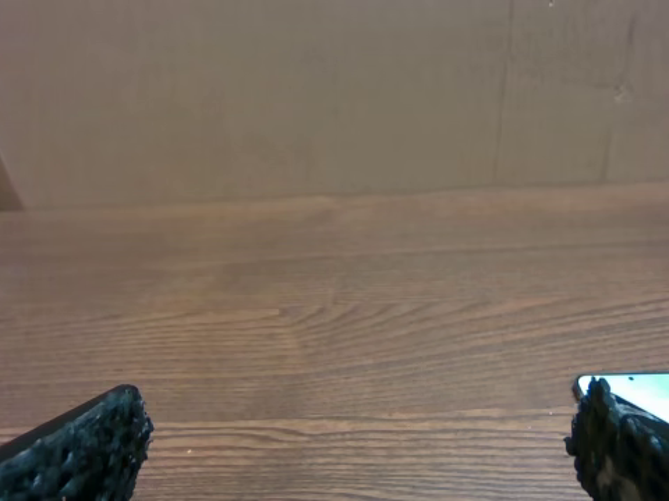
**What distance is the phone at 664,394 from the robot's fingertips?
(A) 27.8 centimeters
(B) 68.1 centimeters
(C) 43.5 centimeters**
(A)

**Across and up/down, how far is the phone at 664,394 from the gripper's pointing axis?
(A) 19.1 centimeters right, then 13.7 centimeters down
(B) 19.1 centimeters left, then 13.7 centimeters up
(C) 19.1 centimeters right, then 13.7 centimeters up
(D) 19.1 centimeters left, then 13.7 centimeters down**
(A)

